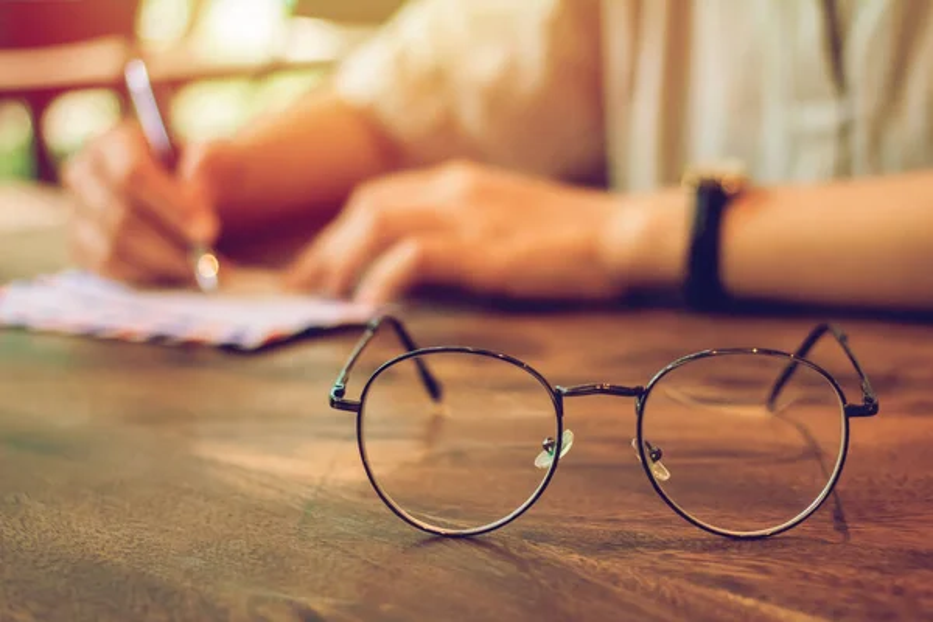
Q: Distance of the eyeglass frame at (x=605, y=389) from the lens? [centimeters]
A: ~36.7 centimetres
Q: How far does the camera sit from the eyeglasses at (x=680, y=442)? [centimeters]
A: ~39.1 centimetres
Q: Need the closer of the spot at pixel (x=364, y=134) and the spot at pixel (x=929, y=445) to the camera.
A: the spot at pixel (x=929, y=445)
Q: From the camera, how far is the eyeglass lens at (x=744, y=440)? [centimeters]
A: ~39.3 centimetres
